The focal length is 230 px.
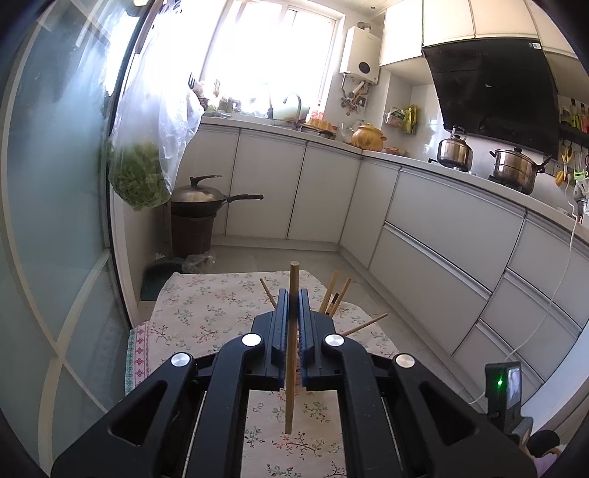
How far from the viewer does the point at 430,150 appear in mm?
1435

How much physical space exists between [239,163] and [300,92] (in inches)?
41.23

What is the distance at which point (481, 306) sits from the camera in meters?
0.616

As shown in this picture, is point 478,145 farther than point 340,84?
No

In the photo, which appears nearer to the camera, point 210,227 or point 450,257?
point 450,257

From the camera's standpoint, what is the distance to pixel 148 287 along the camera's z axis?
33.53 inches

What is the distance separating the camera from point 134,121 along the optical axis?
0.765ft

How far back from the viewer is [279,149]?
1252 mm

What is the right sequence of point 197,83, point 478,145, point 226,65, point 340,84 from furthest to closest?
point 340,84, point 226,65, point 197,83, point 478,145

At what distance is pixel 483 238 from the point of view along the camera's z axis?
64.0cm

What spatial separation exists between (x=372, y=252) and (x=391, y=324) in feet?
1.497

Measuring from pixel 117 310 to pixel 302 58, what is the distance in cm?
221.5

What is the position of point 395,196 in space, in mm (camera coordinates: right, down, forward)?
(548, -237, 1130)

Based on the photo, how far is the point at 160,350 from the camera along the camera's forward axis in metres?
0.364

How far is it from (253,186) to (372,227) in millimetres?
751

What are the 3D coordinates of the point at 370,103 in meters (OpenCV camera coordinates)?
(0.681, -1.239, 1.703)

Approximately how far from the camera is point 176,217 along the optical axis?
978mm
